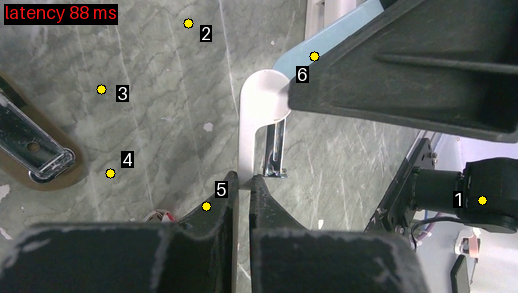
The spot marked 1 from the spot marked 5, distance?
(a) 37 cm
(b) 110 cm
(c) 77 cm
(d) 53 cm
a
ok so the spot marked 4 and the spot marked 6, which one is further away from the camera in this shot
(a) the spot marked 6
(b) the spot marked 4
b
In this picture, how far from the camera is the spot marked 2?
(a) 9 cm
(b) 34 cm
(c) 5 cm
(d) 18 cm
d
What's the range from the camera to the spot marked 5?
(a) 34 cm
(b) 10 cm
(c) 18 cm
b
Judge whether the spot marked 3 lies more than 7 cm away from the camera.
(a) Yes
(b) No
a
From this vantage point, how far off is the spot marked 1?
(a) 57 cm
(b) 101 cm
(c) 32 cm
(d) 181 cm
c
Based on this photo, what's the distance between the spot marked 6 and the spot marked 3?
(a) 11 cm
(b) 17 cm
a
